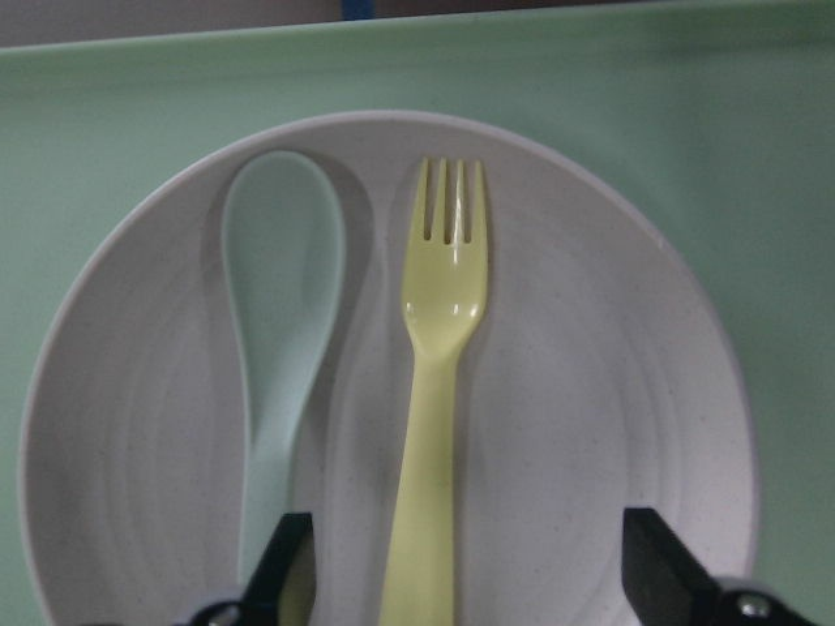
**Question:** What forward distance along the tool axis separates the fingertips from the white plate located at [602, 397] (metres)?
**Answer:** 0.024 metres

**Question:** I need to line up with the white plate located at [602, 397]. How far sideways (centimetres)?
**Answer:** Right by 4.2 centimetres

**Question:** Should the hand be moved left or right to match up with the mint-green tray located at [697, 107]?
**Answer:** Right

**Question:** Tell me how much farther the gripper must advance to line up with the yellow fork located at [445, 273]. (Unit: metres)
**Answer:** 0.025 metres

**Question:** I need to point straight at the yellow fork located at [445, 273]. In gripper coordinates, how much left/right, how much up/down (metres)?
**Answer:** Left by 0.005 metres, up by 0.068 metres

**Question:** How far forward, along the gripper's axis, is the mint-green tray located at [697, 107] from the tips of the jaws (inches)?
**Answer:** 1.6 inches

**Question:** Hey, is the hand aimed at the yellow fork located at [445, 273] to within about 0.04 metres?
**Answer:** No

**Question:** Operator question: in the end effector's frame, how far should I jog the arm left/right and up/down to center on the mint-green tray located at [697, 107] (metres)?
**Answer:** Right by 0.073 metres, up by 0.119 metres

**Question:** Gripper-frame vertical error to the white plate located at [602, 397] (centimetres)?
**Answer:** Up by 3.1 centimetres

